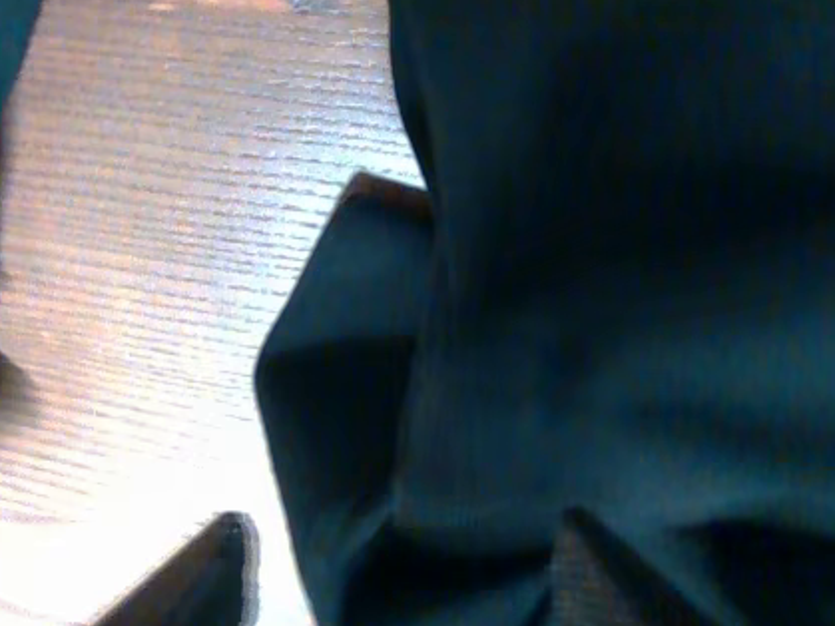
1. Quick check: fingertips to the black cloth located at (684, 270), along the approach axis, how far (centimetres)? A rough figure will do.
6 centimetres
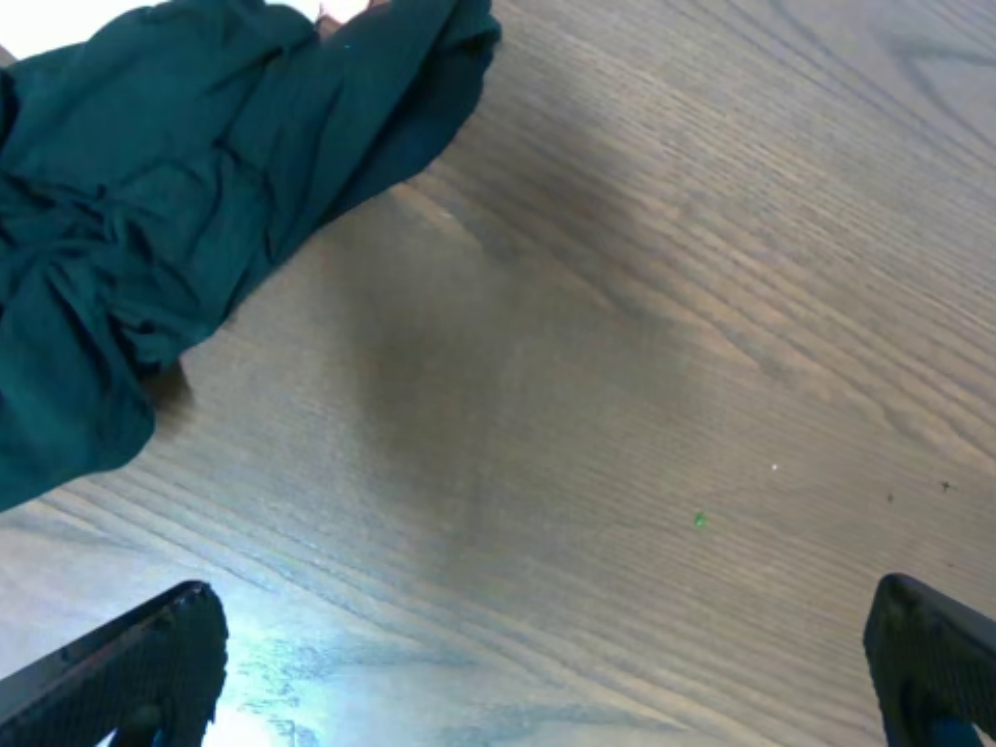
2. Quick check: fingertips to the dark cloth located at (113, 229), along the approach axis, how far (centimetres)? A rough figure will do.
18 centimetres
